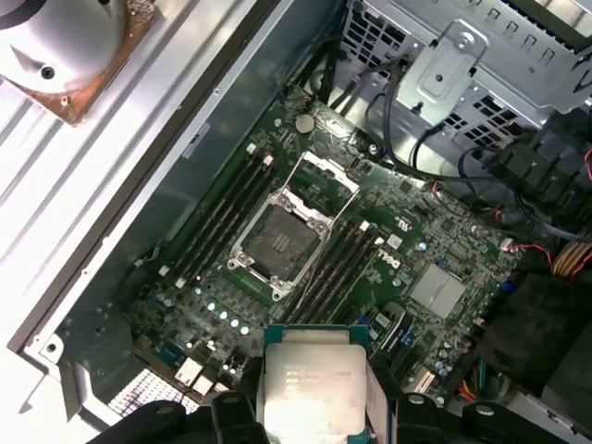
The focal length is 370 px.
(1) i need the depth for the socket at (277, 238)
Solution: 374 mm
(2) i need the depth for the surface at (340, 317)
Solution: 374 mm
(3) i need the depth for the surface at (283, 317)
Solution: 369 mm
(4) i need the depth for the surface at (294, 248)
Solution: 373 mm
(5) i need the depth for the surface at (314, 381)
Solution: 152 mm
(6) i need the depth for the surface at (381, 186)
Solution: 380 mm
